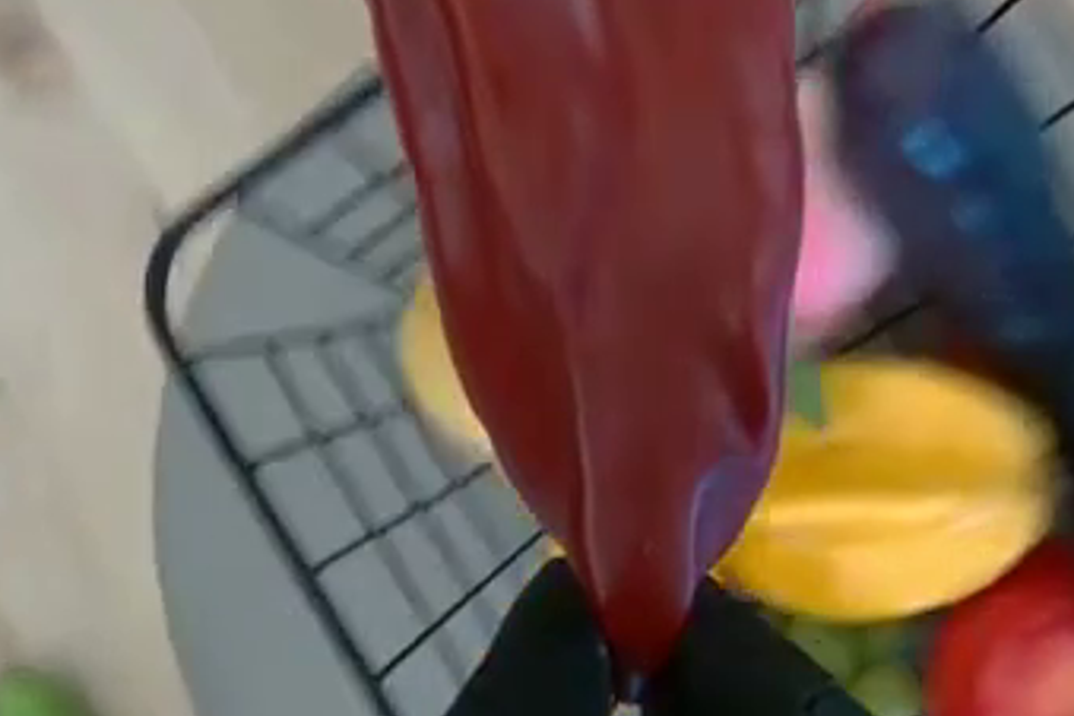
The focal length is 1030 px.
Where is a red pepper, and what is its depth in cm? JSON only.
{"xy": [594, 204], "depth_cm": 8.4}
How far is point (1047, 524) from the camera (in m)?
0.26
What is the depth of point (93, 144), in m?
0.37
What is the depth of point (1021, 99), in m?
0.23
